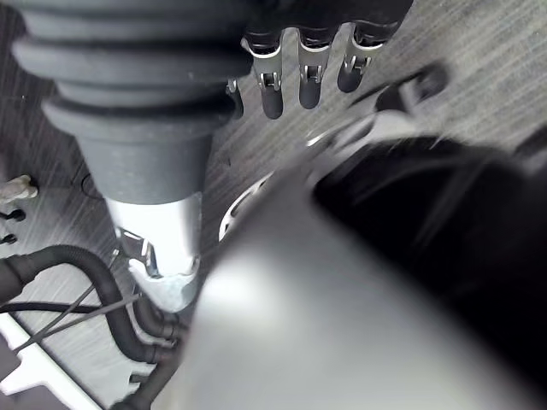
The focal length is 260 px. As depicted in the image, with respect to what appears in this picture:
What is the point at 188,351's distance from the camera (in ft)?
0.30

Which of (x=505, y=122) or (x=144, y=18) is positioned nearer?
(x=144, y=18)

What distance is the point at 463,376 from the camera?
5.8cm

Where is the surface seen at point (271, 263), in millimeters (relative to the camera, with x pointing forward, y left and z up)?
(97, -2, -18)

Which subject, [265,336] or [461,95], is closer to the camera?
[265,336]

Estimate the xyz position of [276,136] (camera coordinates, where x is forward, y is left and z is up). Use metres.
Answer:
(0.720, -0.026, 0.220)

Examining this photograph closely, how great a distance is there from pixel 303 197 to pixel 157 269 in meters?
0.09

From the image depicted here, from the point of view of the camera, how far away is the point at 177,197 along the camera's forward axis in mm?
115

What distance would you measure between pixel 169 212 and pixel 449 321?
111 millimetres

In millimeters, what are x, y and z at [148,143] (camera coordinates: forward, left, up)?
(92, 42, 26)

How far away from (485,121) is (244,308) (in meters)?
0.68

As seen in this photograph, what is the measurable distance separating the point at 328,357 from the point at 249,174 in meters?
0.76

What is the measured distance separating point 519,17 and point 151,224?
0.72 metres

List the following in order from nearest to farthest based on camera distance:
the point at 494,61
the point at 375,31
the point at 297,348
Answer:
the point at 297,348 → the point at 375,31 → the point at 494,61

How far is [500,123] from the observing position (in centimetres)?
52.7

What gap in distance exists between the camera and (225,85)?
100mm

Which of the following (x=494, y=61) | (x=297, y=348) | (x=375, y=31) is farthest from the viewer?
(x=494, y=61)

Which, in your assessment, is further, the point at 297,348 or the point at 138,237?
the point at 138,237

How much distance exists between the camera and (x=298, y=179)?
5.89 inches

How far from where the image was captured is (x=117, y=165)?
0.10 metres

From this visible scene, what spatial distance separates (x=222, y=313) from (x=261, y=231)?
0.04 m

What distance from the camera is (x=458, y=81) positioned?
533 mm

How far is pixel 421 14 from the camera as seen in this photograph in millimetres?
517
